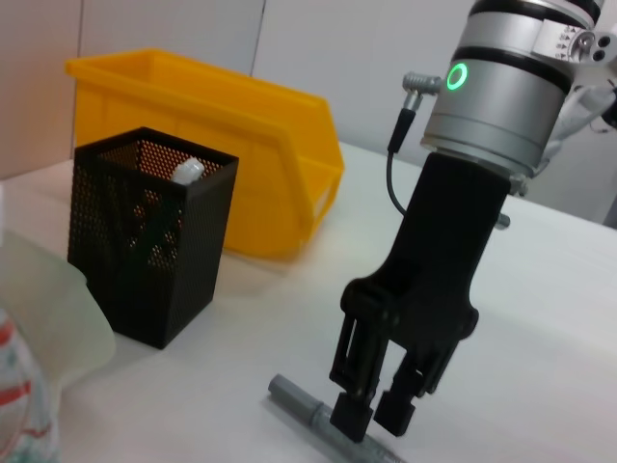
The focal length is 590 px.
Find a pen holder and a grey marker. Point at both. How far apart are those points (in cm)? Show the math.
Pen holder: at (150, 251), depth: about 33.7 cm
Grey marker: at (305, 409), depth: about 32.6 cm
Gap across the image: about 12.4 cm
Depth gap = 33.7 - 32.6 = 1.1 cm
Straight-line distance = sqrt(gap across the image^2 + depth gap^2) = sqrt(12.4^2 + 1.1^2) = 12.4 cm
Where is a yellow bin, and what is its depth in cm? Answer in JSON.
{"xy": [240, 124], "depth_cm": 43.8}
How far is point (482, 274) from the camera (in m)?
0.569
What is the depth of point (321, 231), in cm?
57.3
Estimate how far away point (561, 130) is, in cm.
184.2
